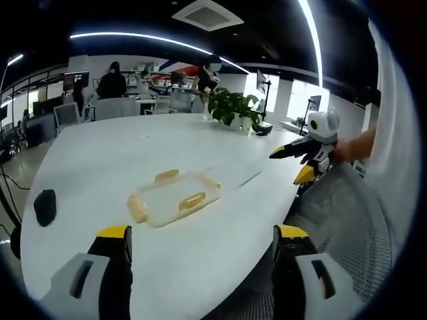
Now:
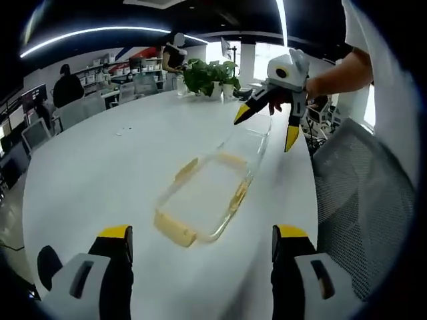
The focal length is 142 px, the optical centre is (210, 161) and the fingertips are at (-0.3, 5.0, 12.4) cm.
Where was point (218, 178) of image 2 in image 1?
[189, 189]
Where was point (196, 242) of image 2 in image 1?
[145, 222]
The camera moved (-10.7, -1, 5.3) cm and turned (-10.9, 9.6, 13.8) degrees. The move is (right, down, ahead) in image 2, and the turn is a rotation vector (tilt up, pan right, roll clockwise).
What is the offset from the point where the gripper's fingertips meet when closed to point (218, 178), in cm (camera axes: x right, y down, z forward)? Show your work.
Same point in image 1: (189, 189)
Lens distortion: small
With the camera's turn undone = (189, 189) rotated by (10.9, -9.6, -13.8) degrees = (169, 169)
Shift in x = 169 - 218 = -49 px
Pixels from centre = 169 - 210 = -41 px
Depth = (focal length * move right - pixels from centre * move ahead) / shift = (142 * (-10.7) - (-41) * 5.3) / (-49) = (-1519.4 - (-217.3)) / (-49) = -1302.1 / (-49) = 26.6 cm
Right of the camera = (x - centre x) * depth / focal length = (218 - 210) * 26.6 / 142 = 1.5 cm
Down from the camera = (y - centre y) * depth / focal length = (178 - 161) * 26.6 / 142 = 3.2 cm
From the fingertips = (right, down, depth) - fingertips = (1.5, 3.2, 26.6) - (-0.3, 5.0, 12.4) = (1.8, -1.8, 14.2) cm
Between the fingers? no
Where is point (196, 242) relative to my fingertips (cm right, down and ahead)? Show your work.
Same point in image 1: (145, 222)
Lens distortion: too large to triangulate
Depth ≈ 16.1 cm
Right of the camera ≈ -1.8 cm
Down from the camera ≈ 10.4 cm
From the fingertips = (right, down, depth) - fingertips = (-1.8, 10.4, 16.1) - (-0.3, 5.0, 12.4) = (-1.5, 5.4, 3.7) cm
Between the fingers? no
